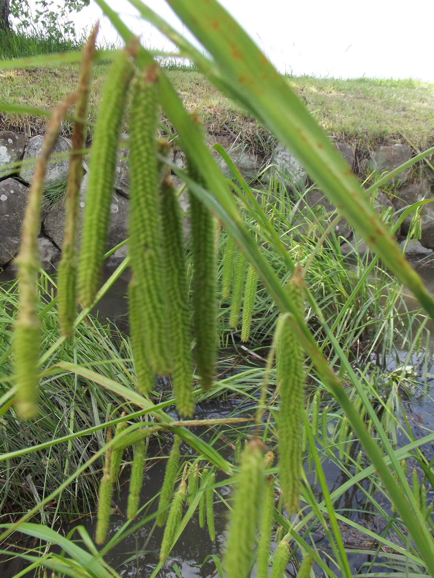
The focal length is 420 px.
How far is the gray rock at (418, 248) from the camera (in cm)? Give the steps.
Opposite edges: (402, 250), (433, 251)
Real size ≈ 32.6 cm
Size in the image = √((433 − 402)² + (251 − 250)²) = 31 px
Distance from the camera = focal length × real size / size in the image = 420 × 32.6 / 31 = 441.7 cm
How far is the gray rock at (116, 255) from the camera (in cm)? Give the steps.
Opposite edges: (105, 265), (127, 246)
Real size ≈ 25.4 cm
Size in the image = √((127 − 105)² + (265 − 246)²) = 29 px
Distance from the camera = focal length × real size / size in the image = 420 × 25.4 / 29 = 367.9 cm
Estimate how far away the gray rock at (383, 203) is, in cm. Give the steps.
Opposite edges: (377, 193), (392, 213)
Real size ≈ 25.2 cm
Size in the image = √((392 − 377)² + (213 − 193)²) = 25 px
Distance from the camera = focal length × real size / size in the image = 420 × 25.2 / 25 = 423.4 cm
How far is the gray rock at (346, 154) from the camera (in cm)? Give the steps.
Opposite edges: (336, 142), (352, 167)
Real size ≈ 29.3 cm
Size in the image = √((352 − 336)² + (167 − 142)²) = 30 px
Distance from the camera = focal length × real size / size in the image = 420 × 29.3 / 30 = 410.2 cm
